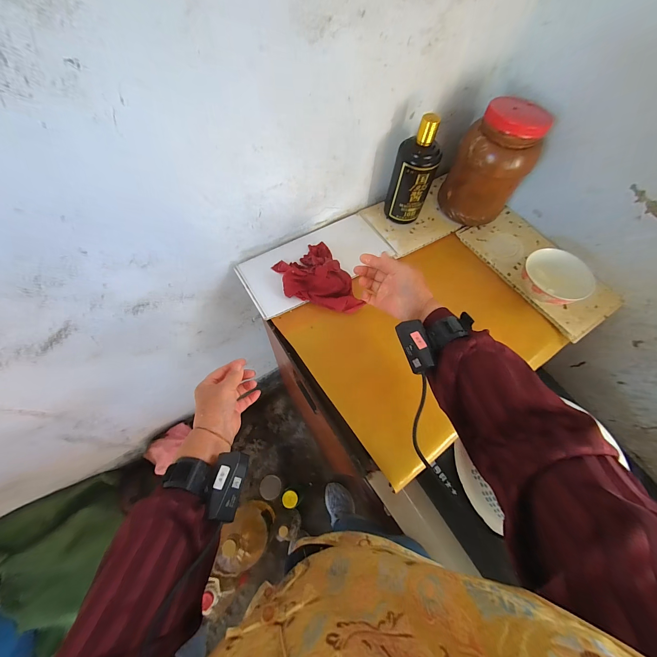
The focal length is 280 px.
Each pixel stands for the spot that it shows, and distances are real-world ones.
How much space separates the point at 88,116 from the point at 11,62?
5.5 centimetres

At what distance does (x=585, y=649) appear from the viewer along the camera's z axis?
12.7 cm

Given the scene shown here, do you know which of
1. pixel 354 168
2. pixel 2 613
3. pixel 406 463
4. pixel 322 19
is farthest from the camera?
pixel 2 613

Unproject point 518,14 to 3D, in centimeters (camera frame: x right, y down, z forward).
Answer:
(31.2, -51.6, 46.1)

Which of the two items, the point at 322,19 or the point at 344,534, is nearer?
the point at 322,19

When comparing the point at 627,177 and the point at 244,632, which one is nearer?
the point at 244,632

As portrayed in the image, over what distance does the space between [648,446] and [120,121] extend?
113.1 centimetres

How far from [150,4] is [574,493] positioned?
542mm

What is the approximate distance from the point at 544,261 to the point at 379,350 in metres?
0.353

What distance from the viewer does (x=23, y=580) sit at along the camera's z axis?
784 millimetres

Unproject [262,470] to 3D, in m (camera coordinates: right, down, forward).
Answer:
(-0.285, 0.613, 1.207)

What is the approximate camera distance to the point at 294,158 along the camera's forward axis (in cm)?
44.9

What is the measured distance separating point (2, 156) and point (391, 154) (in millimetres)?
564

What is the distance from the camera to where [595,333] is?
0.635 m

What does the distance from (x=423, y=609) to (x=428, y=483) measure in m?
0.402

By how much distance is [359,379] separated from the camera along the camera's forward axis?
48.5 centimetres

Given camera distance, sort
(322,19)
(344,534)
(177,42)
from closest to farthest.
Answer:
(177,42), (322,19), (344,534)

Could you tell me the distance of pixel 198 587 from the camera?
30.0cm

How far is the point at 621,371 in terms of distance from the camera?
616 mm

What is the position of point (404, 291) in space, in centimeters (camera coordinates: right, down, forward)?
(11.5, -5.7, 42.4)

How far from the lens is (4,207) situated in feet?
0.998

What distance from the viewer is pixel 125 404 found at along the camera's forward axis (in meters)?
0.718

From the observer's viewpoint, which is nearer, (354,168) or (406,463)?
(406,463)
